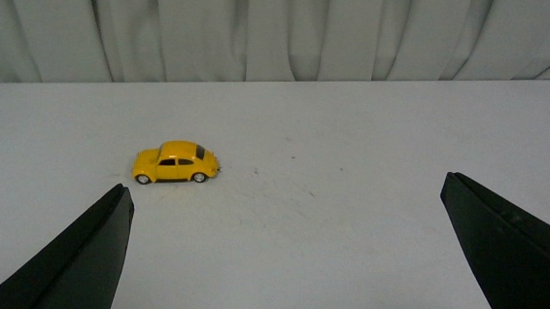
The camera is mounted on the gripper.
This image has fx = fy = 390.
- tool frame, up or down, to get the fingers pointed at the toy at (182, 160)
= down
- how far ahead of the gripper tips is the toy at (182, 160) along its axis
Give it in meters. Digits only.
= 0.275
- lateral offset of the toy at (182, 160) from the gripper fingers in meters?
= left by 0.075
